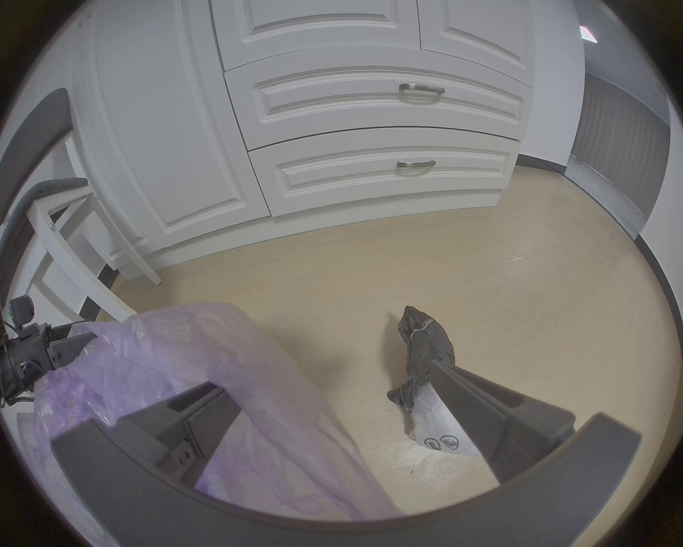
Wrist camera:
**the depth at the surface at (x=204, y=280)? Tell me briefly.**
The surface at (x=204, y=280) sits about 47.0 centimeters away.

**Please give distance of the surface at (x=304, y=300) from the surface at (x=462, y=160). Tell me briefly.**
approx 56.4 centimeters

**What is the depth value of the surface at (x=462, y=160)? Tell me briefly.**
Approximately 41.0 centimeters.

**From where the camera stands, is the surface at (x=177, y=209) or the surface at (x=290, y=128) closer? Tell me briefly.**
The surface at (x=290, y=128) is closest.

**Where along the depth axis is the surface at (x=183, y=224), counting from the camera? Tell me briefly.**
43.0 centimeters, roughly.

**how far is the surface at (x=177, y=209) from the surface at (x=242, y=144) in real life
Tell me briefly.**
The distance is about 27.2 centimeters.

**Q: distance between the surface at (x=183, y=224) and the surface at (x=204, y=280)? Tell me briefly.**
I'd say 18.0 centimeters.

